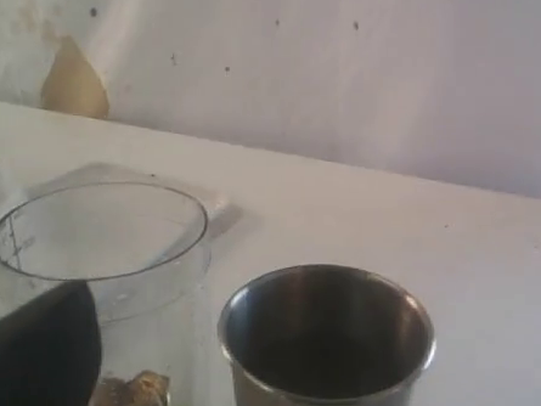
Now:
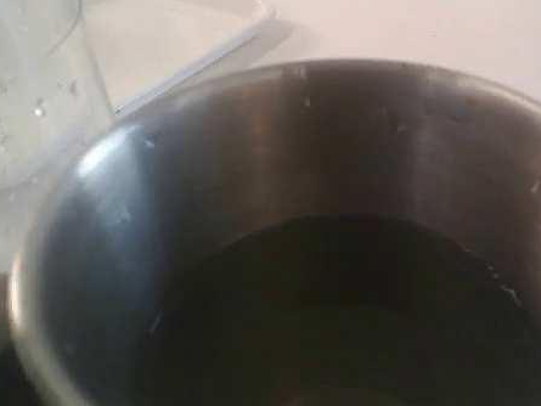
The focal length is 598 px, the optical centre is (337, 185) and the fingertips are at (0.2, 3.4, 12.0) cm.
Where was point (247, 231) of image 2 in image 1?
[288, 334]
